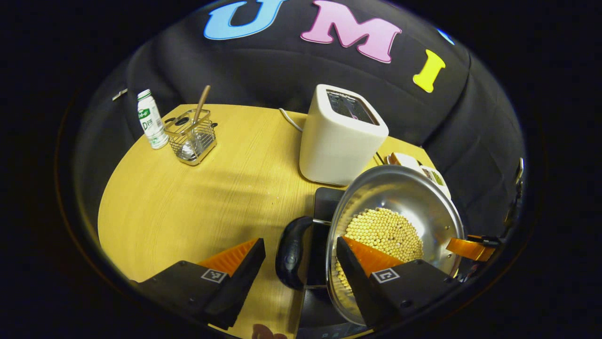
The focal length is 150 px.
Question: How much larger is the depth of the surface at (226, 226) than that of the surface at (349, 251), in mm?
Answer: Approximately 107 millimeters.

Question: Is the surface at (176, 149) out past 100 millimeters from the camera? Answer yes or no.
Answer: Yes.

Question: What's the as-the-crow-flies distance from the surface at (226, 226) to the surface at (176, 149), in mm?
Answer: Approximately 239 millimeters.

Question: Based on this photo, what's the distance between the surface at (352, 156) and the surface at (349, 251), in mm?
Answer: Approximately 178 millimeters.

